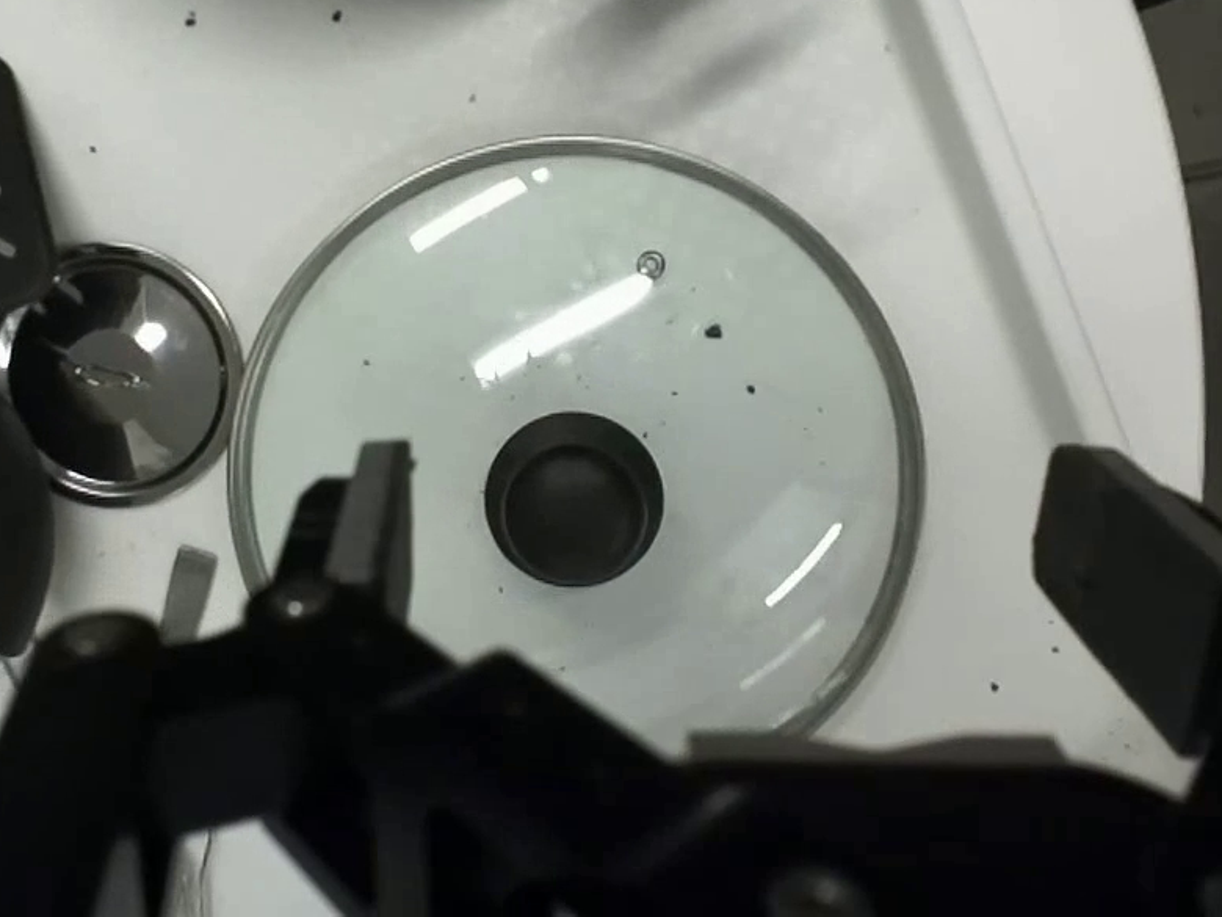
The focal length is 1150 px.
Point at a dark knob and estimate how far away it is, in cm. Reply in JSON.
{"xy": [575, 483], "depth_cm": 38.1}
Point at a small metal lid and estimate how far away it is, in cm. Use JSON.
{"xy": [116, 362], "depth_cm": 44.0}
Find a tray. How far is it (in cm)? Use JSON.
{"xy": [256, 68], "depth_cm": 43.3}
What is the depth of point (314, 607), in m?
0.113
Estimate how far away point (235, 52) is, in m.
0.433
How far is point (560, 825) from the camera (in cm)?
8.1
